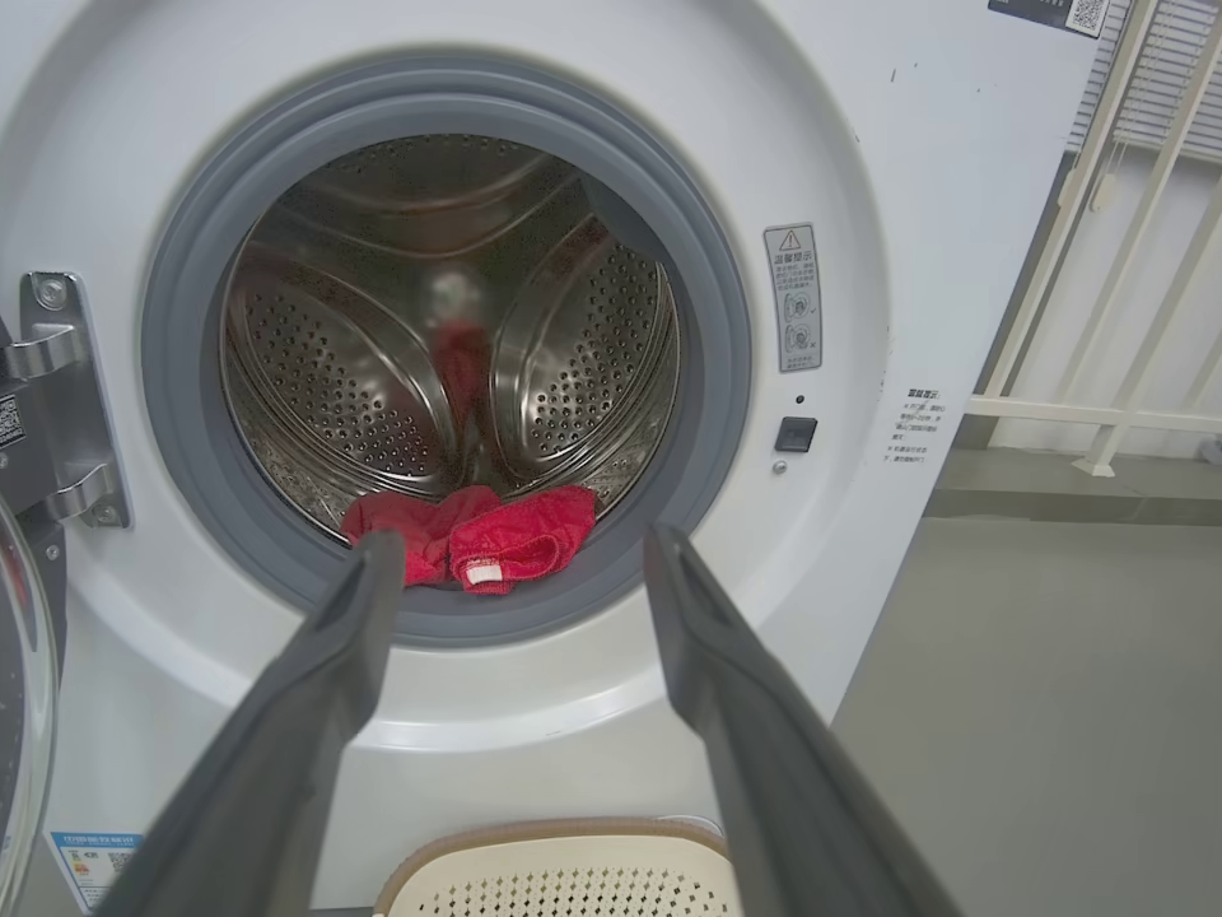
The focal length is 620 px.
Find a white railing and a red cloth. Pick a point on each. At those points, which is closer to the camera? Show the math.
White railing: at (1197, 403), depth ≈ 137.7 cm
Red cloth: at (517, 543), depth ≈ 46.1 cm
Compare the depths: 46.1 < 137.7
Closer to the camera: red cloth
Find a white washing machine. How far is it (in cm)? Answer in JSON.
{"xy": [801, 148], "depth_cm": 30.7}
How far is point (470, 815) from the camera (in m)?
0.488
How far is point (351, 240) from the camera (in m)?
0.646
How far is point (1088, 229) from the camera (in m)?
1.246
